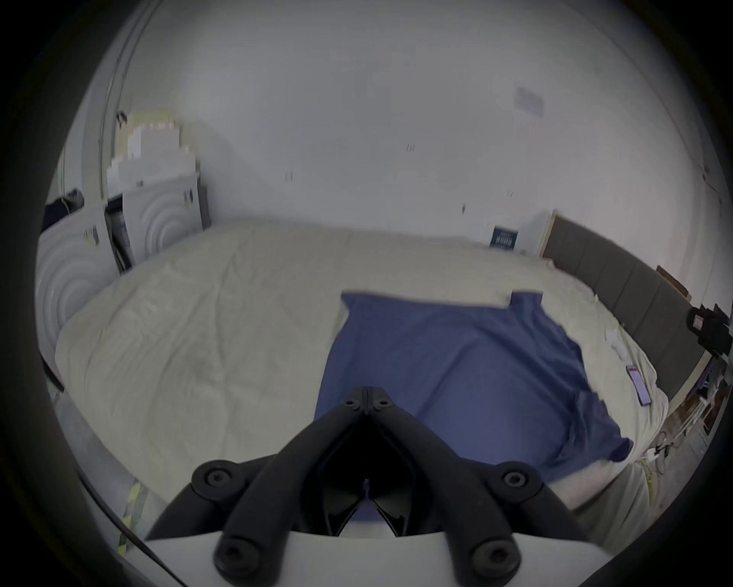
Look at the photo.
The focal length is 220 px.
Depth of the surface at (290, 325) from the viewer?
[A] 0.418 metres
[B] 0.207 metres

[A] 0.418 metres

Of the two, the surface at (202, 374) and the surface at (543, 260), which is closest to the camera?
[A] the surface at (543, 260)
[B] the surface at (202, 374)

[B] the surface at (202, 374)

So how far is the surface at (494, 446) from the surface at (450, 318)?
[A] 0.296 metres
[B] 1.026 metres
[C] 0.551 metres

[A] 0.296 metres

